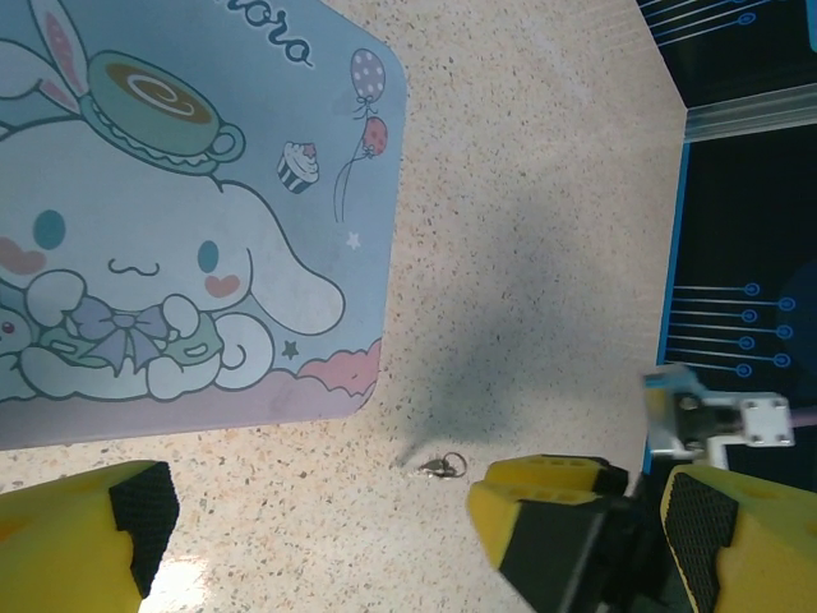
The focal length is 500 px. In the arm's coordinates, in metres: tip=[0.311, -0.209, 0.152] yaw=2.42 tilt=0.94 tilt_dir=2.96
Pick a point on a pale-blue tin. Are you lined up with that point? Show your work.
Pale-blue tin: pixel (192, 257)
Spot straight below the gripper: (232, 422)
Error right in the picture ≈ -0.011 m
Error up in the picture ≈ 0.045 m
Picture right, in the arm's axes = (cos(yaw), sin(yaw)) = (cos(2.42), sin(2.42)) = (-0.751, 0.661)
Picture up, in the arm's axes = (-sin(yaw), cos(yaw)) = (-0.661, -0.751)
Move = error right * picture right + error up * picture up = -0.011 * (-0.751, 0.661) + 0.045 * (-0.661, -0.751) = (-0.021, -0.041) m
Target = tip + move = (0.311, -0.209) + (-0.021, -0.041) = (0.290, -0.250) m
Length of the move = sqrt((-0.021)^2 + (-0.041)^2) = 0.046 m
Lined up (within 0.02 m)? 0.046 >= 0.02, so no
